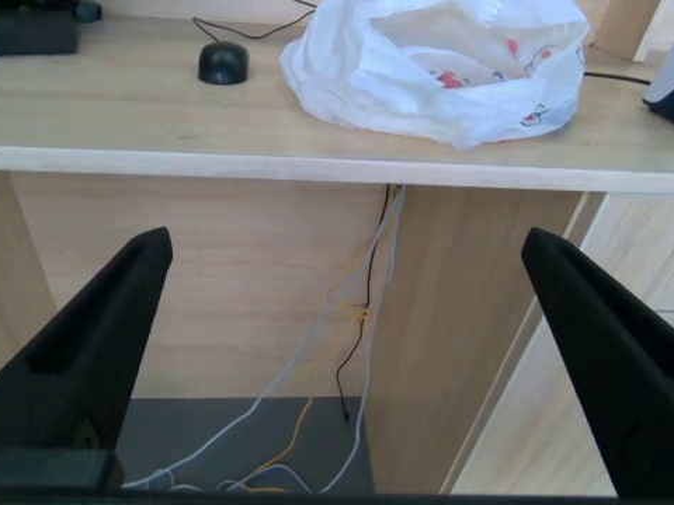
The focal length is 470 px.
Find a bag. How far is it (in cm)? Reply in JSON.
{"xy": [444, 63], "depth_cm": 56.0}
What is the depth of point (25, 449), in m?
0.065
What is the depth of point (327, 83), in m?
0.396
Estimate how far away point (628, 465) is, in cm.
8.8
